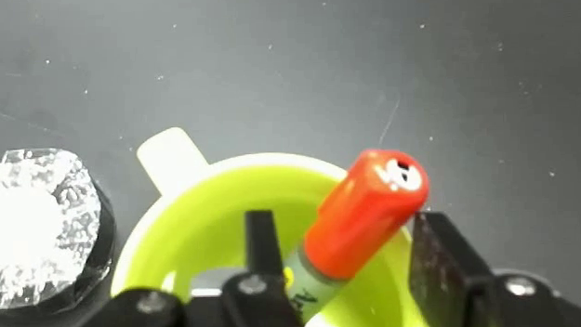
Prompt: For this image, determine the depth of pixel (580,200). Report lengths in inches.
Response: Depth: 11.2 in.

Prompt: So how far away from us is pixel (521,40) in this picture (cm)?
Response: Pixel (521,40) sits about 31.6 cm away.

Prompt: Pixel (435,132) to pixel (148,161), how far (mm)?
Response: Close to 136 mm.

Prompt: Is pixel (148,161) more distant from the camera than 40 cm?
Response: Nope.

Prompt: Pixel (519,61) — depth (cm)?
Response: About 31.2 cm.

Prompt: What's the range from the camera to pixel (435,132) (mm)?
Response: 302 mm.

